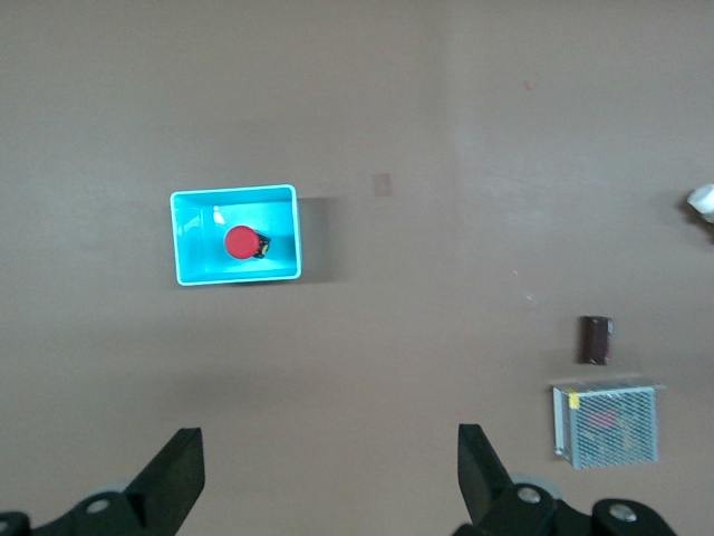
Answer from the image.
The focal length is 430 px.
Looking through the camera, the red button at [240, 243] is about fifty centimetres away.
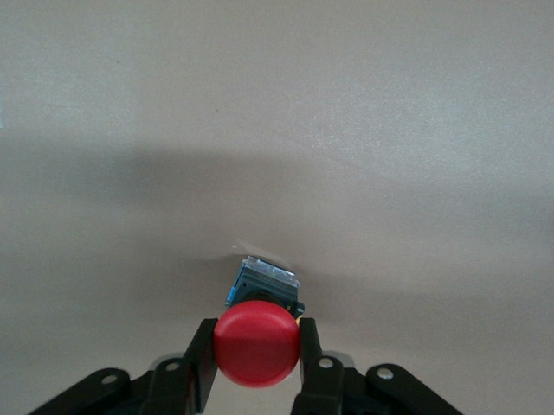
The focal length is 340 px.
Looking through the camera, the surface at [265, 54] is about nineteen centimetres away.
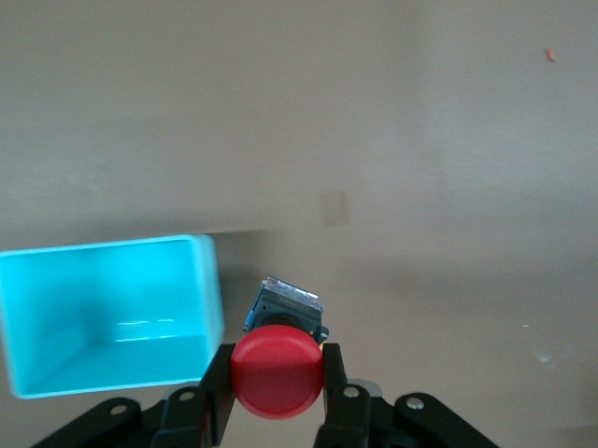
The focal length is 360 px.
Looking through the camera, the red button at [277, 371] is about fifteen centimetres away.
